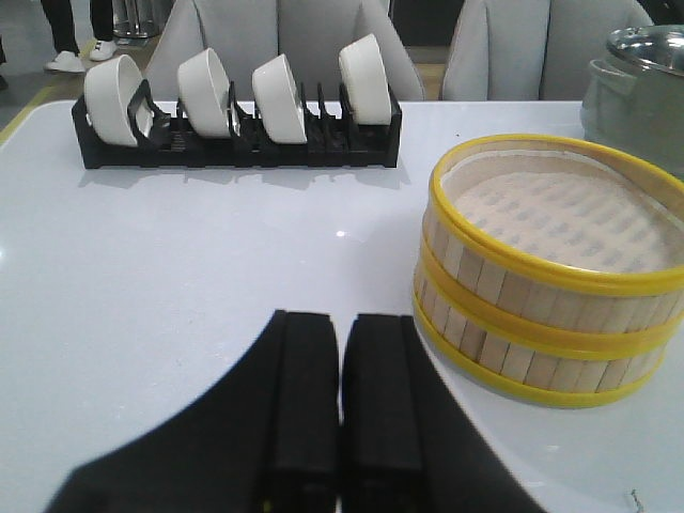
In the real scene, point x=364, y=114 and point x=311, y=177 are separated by 11cm, point to point.
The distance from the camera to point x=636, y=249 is 42cm.
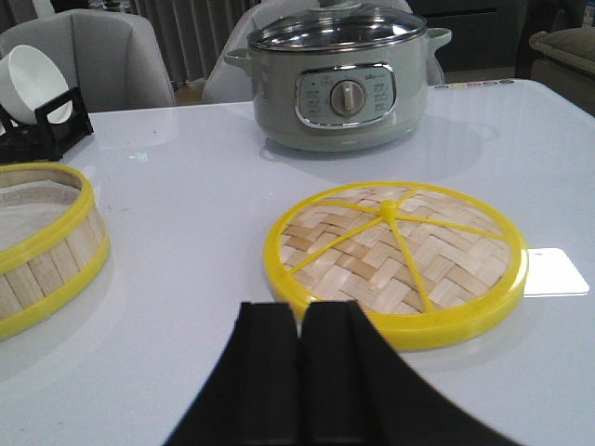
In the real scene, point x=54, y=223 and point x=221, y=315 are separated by 16cm, point to point.
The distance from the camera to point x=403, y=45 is 54cm.
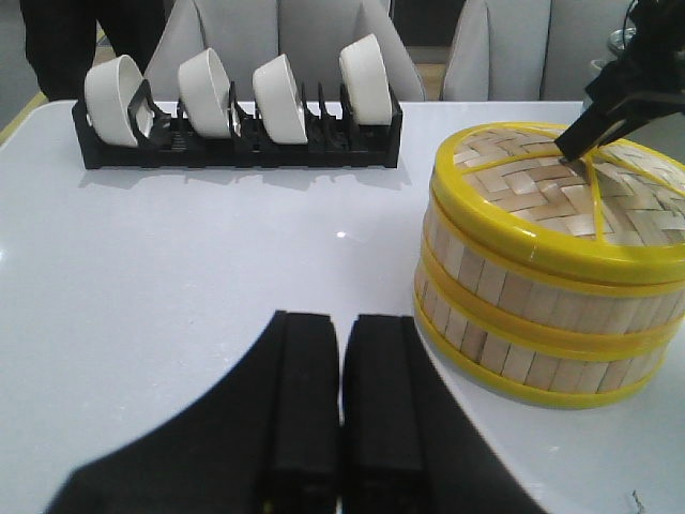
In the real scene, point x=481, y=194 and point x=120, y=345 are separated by 31cm, point to point.
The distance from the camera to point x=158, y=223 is 58cm.
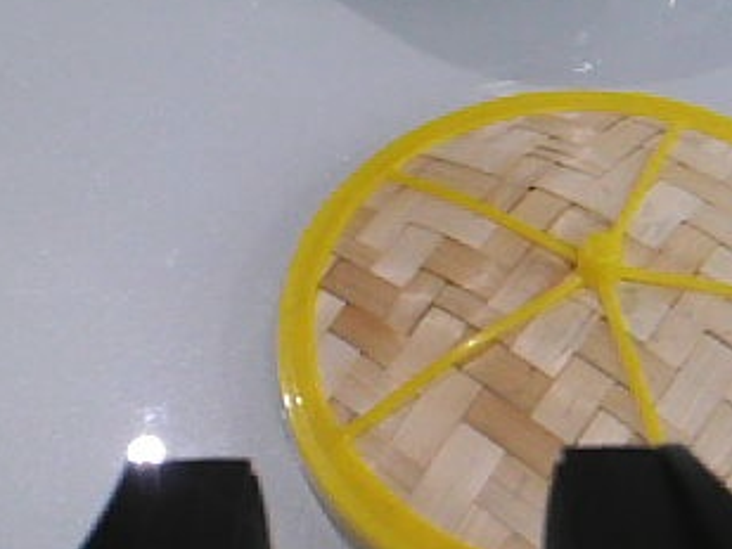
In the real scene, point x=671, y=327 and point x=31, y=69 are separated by 31cm, point to point.
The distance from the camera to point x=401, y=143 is 45cm.
